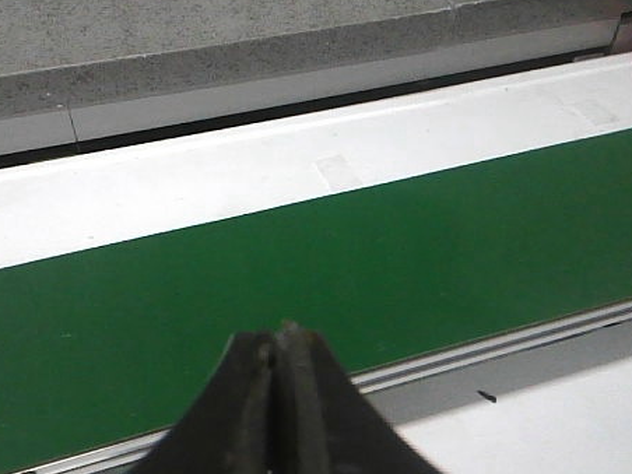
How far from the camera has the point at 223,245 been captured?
0.464 m

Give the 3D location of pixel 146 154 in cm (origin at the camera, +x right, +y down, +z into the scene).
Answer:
(-16.0, -7.8, 63.7)

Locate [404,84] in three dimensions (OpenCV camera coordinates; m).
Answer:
(0.092, -0.159, 0.717)

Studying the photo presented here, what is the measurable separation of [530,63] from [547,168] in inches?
10.87

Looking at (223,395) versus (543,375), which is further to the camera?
(543,375)

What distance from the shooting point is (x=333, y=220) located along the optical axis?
0.484m

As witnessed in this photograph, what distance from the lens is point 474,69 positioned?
735mm

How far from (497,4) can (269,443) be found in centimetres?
65.1

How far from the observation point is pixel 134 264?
0.450 m

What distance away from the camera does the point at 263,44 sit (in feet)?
2.005

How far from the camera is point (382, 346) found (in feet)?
1.341

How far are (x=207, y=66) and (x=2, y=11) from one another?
0.686 feet

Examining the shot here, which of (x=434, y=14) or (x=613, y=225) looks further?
(x=434, y=14)

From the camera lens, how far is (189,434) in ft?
0.276

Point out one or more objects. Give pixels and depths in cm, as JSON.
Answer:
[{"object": "green conveyor belt", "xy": [246, 294], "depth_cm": 43.4}]

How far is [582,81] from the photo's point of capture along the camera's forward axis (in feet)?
2.438

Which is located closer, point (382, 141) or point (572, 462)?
point (572, 462)

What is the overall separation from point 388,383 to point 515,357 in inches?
4.95
